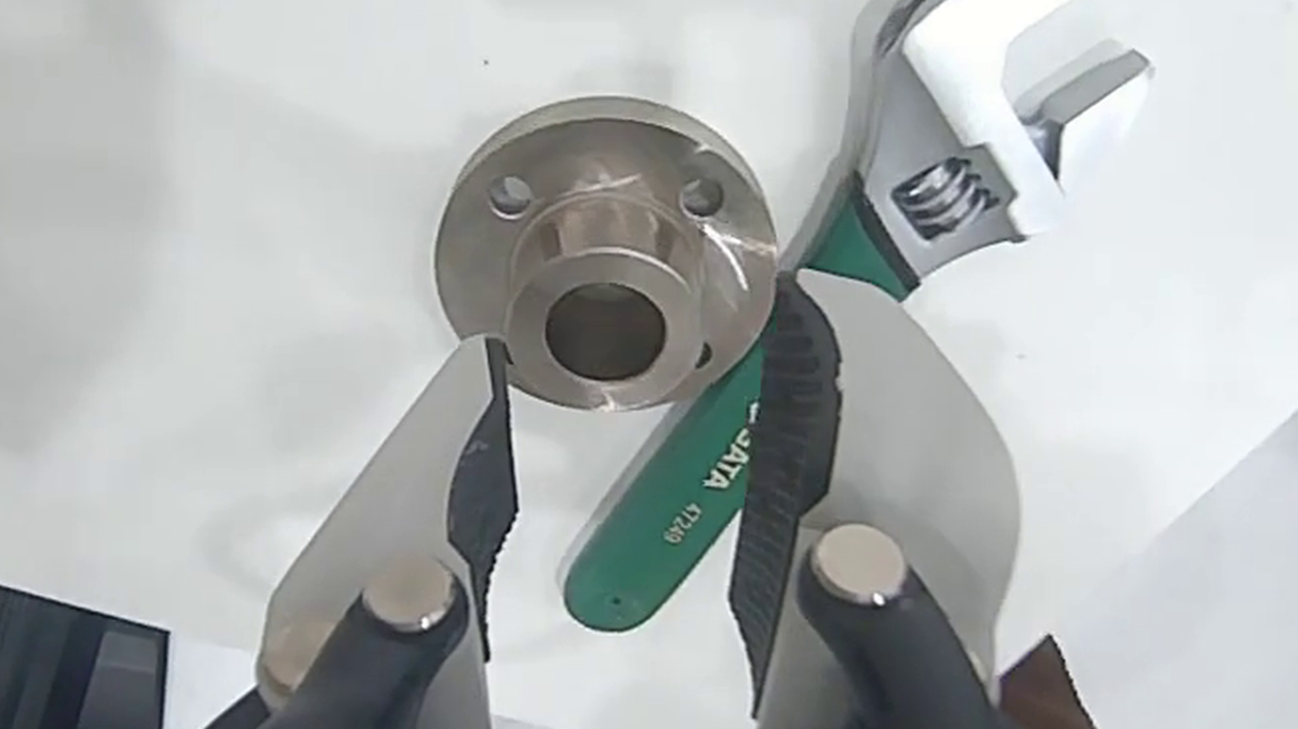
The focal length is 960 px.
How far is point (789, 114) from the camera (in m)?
0.148
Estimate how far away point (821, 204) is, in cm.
15.7
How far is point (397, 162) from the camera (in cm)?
15.4
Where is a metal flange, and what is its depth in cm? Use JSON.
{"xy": [602, 243], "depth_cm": 13.9}
